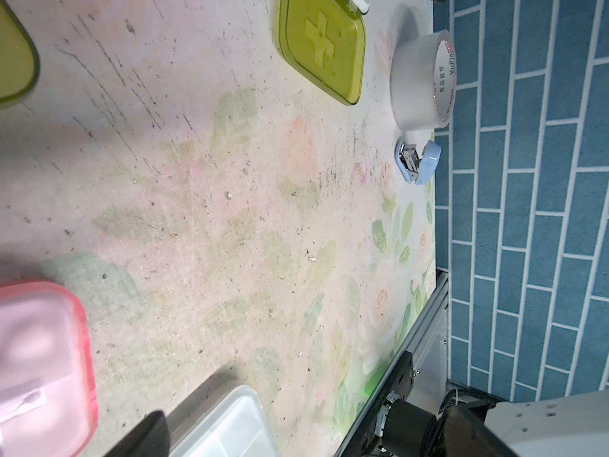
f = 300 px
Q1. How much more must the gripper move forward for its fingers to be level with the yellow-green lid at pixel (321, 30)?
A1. ~0.21 m

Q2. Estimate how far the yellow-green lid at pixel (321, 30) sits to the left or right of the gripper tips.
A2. right by 0.01 m

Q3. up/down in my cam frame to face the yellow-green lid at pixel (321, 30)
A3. up

